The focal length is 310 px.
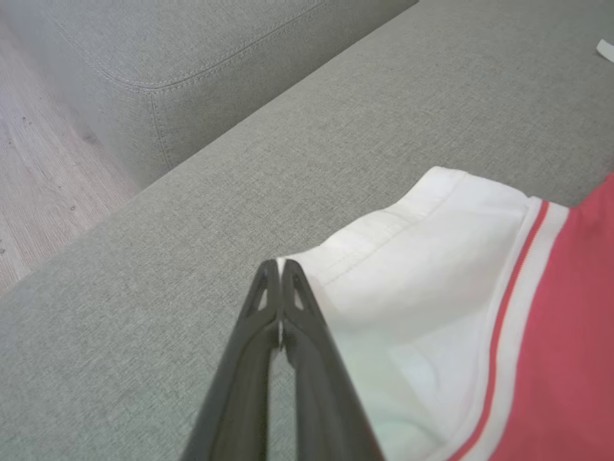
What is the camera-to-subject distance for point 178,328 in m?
0.17

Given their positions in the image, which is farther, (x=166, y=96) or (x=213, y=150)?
(x=166, y=96)

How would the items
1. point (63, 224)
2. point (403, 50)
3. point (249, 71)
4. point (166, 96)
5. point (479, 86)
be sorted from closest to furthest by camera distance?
1. point (479, 86)
2. point (403, 50)
3. point (166, 96)
4. point (249, 71)
5. point (63, 224)

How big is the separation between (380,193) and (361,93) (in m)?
0.10

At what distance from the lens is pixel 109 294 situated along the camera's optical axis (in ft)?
0.58

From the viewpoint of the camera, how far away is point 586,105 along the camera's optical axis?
0.787 feet

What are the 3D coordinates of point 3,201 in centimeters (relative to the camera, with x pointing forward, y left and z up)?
(62.8, 68.1, 6.8)

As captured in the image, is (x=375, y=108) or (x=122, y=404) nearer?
(x=122, y=404)

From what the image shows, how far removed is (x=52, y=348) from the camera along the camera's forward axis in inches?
6.42

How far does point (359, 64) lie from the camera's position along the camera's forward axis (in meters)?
0.28

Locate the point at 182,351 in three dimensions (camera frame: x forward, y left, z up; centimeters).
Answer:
(15.9, 6.7, -6.5)

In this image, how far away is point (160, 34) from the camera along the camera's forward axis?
327mm

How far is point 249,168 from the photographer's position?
0.732 ft

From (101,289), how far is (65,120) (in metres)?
0.80

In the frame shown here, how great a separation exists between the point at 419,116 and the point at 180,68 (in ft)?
0.81

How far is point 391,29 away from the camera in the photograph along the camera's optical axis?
0.31 metres

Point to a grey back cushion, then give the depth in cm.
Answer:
(188, 64), 32.3 cm

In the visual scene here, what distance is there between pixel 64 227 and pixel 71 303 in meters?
0.56
